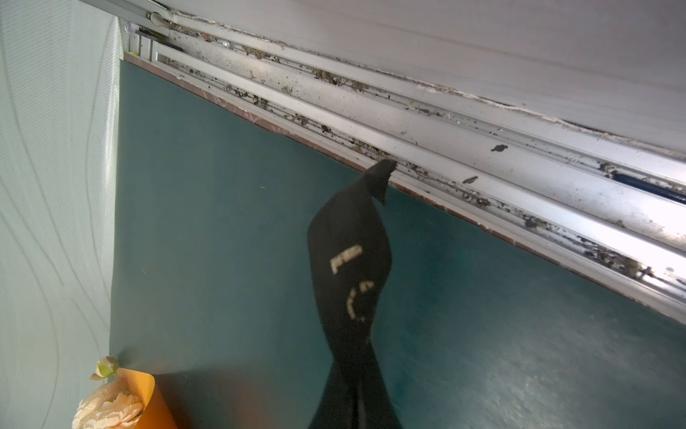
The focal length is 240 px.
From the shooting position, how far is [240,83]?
0.23 m

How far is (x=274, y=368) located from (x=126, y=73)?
384 millimetres

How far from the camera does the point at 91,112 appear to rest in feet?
1.04

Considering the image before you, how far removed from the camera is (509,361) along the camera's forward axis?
12.6 centimetres

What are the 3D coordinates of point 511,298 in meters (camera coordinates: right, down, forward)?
(0.082, 0.043, 0.123)

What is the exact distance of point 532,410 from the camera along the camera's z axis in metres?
0.12

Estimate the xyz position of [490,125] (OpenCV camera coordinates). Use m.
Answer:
(0.093, -0.053, 0.160)

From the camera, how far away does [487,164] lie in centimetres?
15.9

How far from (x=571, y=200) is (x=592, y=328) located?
0.07m

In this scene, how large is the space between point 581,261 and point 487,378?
75 millimetres

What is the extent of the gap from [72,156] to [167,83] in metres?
0.19

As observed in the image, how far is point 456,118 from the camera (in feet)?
0.56

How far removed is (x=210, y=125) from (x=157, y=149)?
112 millimetres

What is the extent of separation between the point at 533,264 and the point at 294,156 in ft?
0.53

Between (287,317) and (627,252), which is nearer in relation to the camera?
(627,252)

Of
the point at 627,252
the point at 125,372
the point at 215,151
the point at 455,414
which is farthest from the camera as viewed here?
the point at 125,372

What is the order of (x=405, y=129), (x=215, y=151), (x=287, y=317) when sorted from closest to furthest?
(x=405, y=129)
(x=287, y=317)
(x=215, y=151)

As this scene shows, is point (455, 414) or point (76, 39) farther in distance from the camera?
point (76, 39)

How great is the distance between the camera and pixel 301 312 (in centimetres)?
19.7

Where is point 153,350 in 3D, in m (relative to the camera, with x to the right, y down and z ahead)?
(-0.295, 0.196, 0.357)

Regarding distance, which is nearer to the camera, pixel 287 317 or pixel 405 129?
pixel 405 129

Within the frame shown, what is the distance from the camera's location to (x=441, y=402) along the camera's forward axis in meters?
0.15

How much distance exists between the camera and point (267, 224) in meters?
0.21
